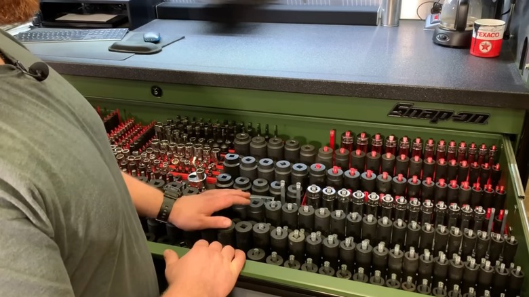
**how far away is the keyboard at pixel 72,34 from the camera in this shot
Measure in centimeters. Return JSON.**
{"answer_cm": 211.7}

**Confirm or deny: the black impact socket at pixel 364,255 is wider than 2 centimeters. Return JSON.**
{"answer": true}

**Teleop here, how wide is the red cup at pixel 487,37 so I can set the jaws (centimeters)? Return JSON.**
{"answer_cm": 9.9}

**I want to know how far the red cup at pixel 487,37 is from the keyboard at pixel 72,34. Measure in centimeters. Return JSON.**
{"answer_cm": 118.1}

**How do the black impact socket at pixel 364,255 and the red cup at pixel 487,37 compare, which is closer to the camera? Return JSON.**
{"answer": "black impact socket"}

